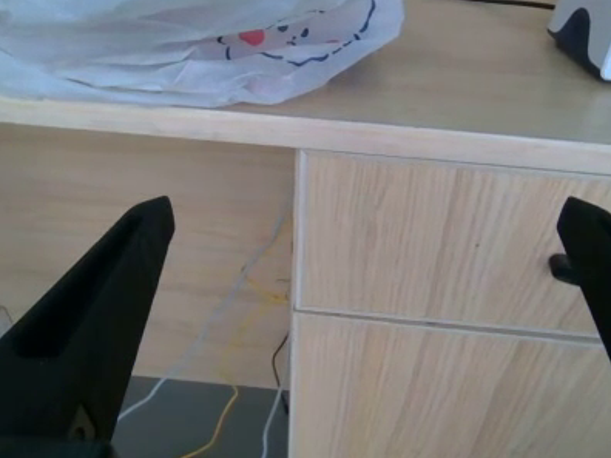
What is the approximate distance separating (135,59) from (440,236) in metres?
0.19

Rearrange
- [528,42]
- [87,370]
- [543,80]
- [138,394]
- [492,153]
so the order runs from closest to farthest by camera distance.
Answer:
[87,370] < [492,153] < [543,80] < [528,42] < [138,394]

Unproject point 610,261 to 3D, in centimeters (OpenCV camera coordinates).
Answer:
(6.6, 0.7, 10.6)

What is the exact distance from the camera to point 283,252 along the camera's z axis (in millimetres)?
887

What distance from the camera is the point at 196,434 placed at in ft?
3.46

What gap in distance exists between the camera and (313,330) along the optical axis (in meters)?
0.36

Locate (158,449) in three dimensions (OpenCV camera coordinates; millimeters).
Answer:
(-303, 453, 1037)

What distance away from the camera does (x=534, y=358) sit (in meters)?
0.34

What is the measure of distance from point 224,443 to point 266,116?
3.067 feet

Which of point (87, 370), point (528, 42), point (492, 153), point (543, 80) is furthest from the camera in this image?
point (528, 42)

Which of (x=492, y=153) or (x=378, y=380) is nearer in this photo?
(x=492, y=153)

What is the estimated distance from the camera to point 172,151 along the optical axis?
79.9 centimetres

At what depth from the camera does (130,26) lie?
237mm

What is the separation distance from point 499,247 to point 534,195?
1.56 inches

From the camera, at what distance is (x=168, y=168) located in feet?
2.67

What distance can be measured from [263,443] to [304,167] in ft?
2.93

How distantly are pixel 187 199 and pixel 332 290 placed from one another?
0.56 meters

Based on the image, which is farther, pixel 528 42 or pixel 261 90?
pixel 528 42

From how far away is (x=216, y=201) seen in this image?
836 mm

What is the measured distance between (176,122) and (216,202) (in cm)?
57.9

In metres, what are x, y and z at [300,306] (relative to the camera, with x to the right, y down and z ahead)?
(-0.004, 0.054, 0.349)

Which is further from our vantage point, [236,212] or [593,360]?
[236,212]

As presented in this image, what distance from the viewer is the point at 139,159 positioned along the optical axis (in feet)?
2.66
